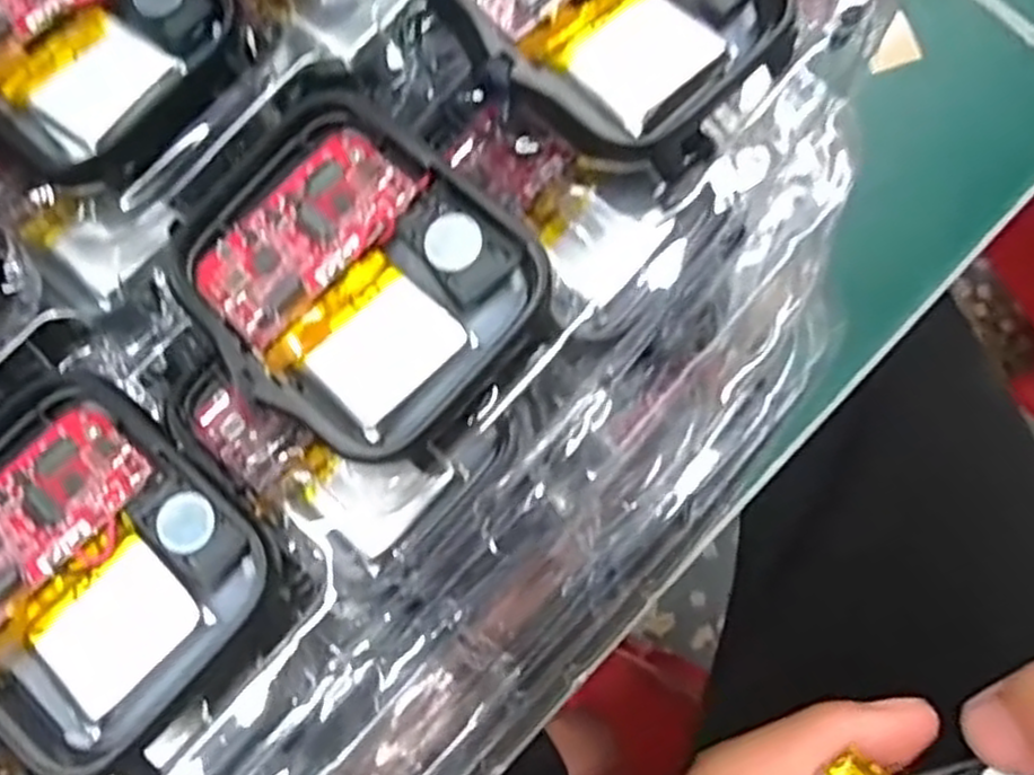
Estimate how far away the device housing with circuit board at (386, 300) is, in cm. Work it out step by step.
Edges: (242, 165), (471, 409)
Physical size ~ 4.3 cm
Size in the image = sqrt((471 - 242)**2 + (409 - 165)**2) = 335 px
Focal length ~ 830 px
Distance = focal length * physical size / size in the image = 830 * 4.3 / 335 = 10.7 cm
